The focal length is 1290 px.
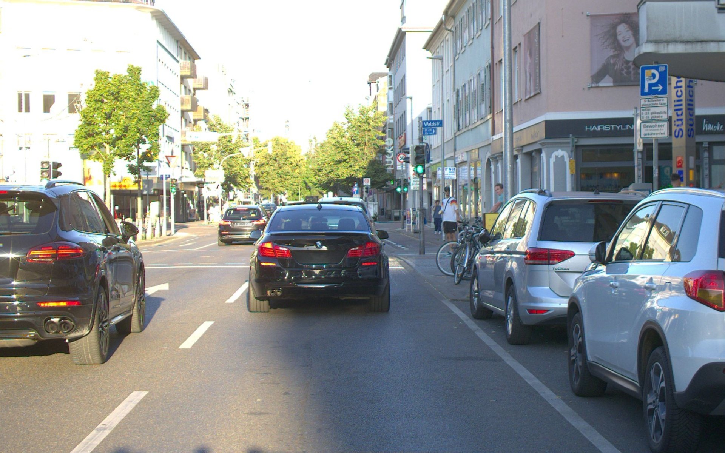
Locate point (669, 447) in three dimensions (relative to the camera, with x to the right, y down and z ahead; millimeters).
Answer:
(1800, 1304, 7523)

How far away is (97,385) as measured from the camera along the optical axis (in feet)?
35.2

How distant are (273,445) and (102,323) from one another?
3624mm

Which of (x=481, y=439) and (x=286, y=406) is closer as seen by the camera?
(x=481, y=439)

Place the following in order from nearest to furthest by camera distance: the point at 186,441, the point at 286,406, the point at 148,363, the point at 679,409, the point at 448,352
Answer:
1. the point at 679,409
2. the point at 186,441
3. the point at 286,406
4. the point at 148,363
5. the point at 448,352

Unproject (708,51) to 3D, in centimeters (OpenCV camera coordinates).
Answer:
(528, -257, 1960)

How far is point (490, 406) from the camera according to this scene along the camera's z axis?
31.8 ft

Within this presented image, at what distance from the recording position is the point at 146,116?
5556cm

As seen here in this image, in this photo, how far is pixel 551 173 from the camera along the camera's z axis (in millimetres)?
41142

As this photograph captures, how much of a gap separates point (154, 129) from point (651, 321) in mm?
56662

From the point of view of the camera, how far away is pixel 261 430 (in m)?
8.64

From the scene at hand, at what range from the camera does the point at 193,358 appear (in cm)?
1245

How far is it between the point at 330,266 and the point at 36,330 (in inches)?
227

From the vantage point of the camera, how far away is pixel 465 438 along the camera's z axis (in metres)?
8.34

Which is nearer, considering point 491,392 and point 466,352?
point 491,392

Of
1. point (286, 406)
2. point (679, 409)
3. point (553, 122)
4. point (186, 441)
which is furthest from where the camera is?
point (553, 122)

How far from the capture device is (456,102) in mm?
71335

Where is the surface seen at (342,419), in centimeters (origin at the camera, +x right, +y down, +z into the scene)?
(-12, 138, 908)

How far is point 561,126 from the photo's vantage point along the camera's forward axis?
125 ft

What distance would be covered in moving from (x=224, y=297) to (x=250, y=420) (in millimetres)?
11066

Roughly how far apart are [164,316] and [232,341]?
317 centimetres

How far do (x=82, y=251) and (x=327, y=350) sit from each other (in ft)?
10.8

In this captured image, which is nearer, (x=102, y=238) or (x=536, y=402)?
(x=536, y=402)
